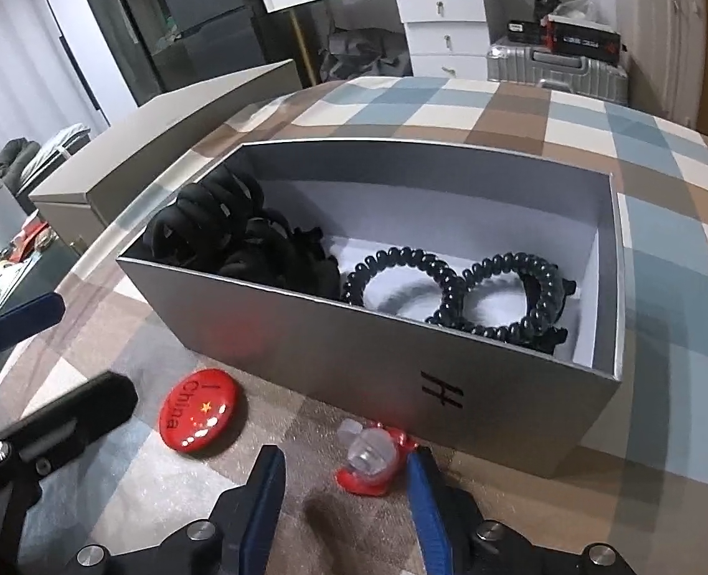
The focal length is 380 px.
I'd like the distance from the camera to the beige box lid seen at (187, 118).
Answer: 397 mm
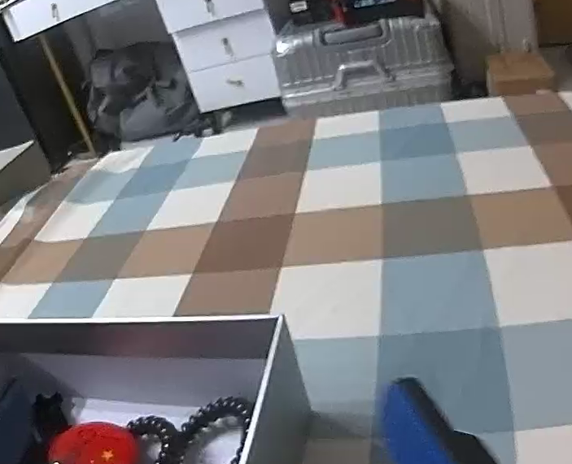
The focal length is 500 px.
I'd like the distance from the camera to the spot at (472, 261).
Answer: 283 mm
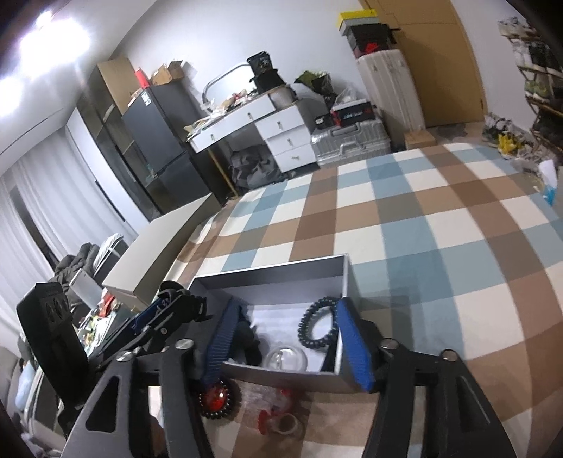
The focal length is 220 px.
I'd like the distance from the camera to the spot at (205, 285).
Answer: 250 mm
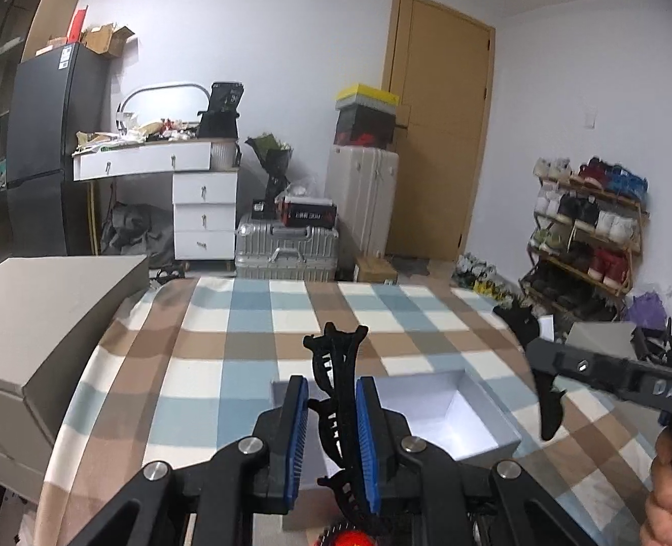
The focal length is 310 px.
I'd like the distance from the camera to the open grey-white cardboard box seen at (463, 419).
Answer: 254 mm
